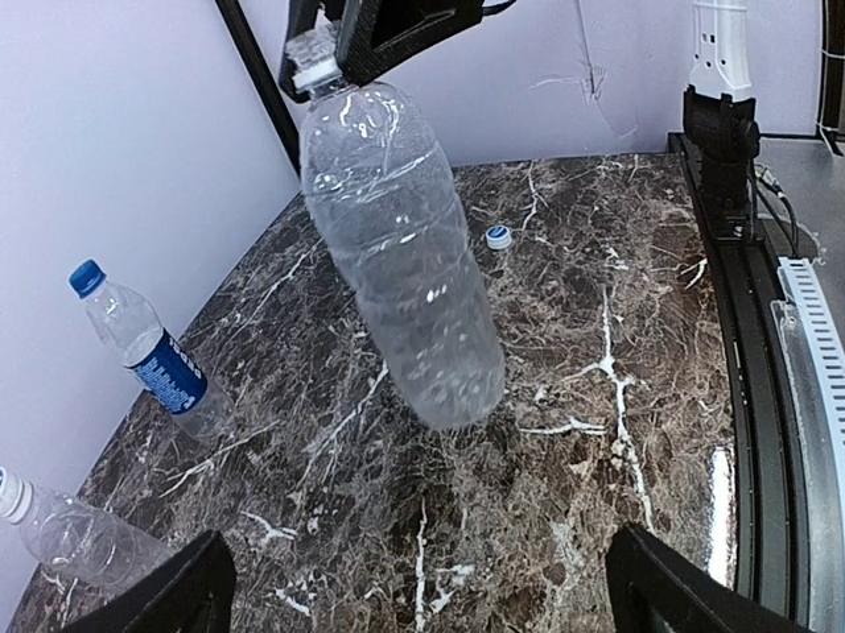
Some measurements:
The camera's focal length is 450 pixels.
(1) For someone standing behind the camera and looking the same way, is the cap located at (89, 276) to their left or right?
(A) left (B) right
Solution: A
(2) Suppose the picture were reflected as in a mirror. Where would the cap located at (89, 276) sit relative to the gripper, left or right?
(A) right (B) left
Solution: A
